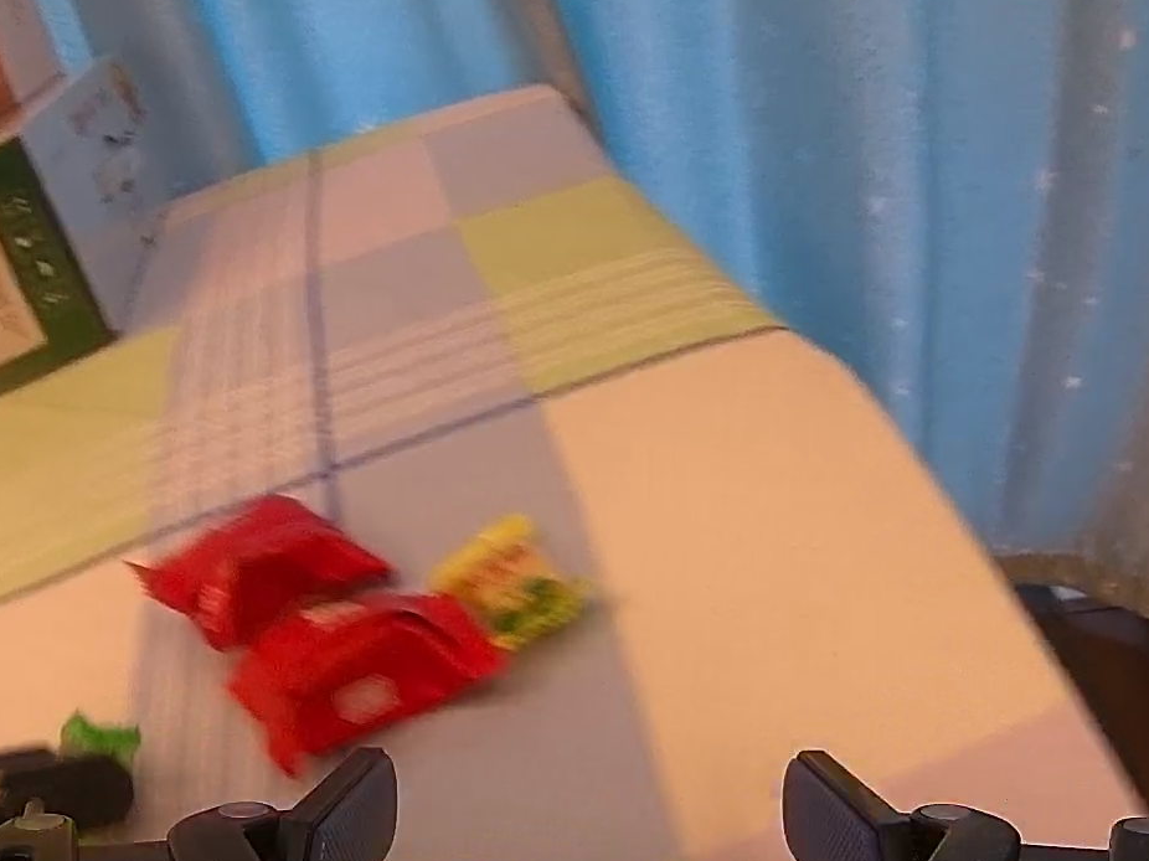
**Question:** check: width of the small red snack packet at 339,670 < 0.05 m?
**Answer:** yes

**Question:** how big is the small red snack packet at 339,670 lengthwise
**Answer:** 0.062 m

**Question:** What is the depth value of the small red snack packet at 339,670?
**Answer:** 0.221 m

